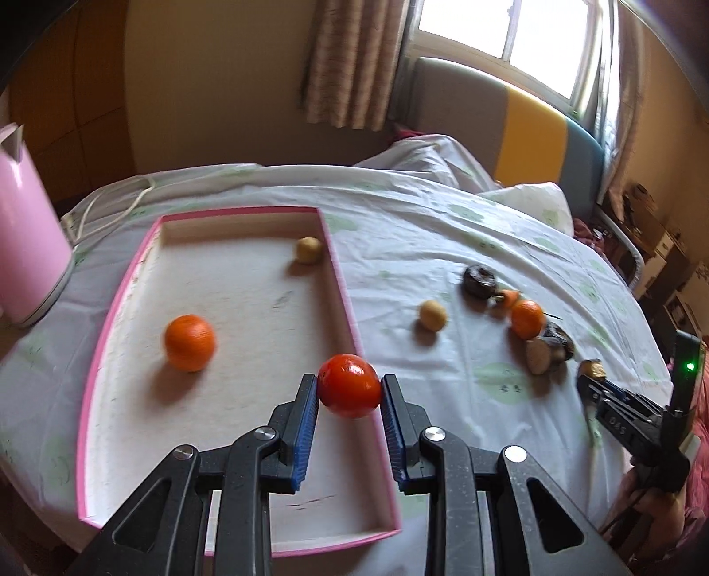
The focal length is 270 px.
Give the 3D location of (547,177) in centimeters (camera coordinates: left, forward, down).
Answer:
(-93.0, 90.3, -61.9)

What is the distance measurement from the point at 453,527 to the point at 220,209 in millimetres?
316

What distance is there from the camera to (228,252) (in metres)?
0.258

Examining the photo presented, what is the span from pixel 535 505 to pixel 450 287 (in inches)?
10.03

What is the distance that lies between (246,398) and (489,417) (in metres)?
0.183

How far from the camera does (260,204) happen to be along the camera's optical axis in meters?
0.328

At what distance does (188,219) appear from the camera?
10.02 inches

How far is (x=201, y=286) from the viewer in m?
0.224

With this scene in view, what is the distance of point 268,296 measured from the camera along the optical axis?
0.229 metres

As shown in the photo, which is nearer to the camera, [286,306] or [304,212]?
[286,306]

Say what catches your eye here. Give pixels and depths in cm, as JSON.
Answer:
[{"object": "tomato", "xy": [349, 385], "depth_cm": 10.6}, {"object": "small tan fruit", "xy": [308, 249], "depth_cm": 25.1}, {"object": "orange", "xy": [189, 342], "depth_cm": 15.1}]

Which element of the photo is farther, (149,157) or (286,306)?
(149,157)

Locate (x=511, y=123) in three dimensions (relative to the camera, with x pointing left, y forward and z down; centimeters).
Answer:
(-67.5, 77.8, -76.9)

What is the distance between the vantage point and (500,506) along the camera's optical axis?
4.9 cm

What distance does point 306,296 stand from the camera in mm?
236

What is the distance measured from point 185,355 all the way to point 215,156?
1375 mm

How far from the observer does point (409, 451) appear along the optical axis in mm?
70

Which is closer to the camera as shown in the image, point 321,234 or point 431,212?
point 321,234
